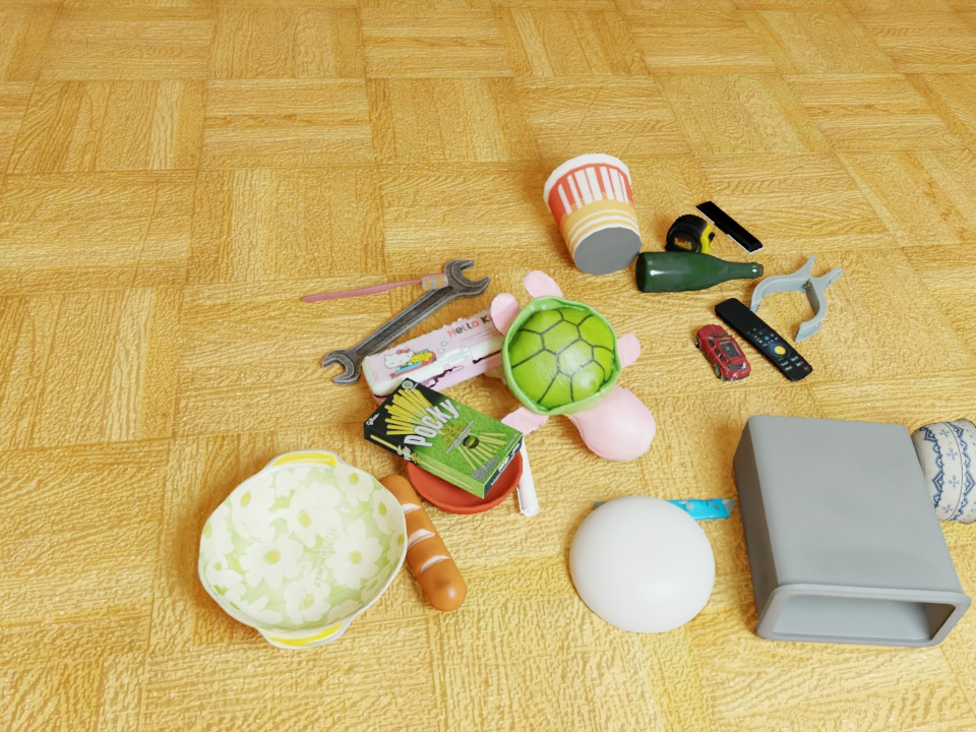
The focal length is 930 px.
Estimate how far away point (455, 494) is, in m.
0.980
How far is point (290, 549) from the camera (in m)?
0.865
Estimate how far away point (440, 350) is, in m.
1.061
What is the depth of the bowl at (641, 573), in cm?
93.6
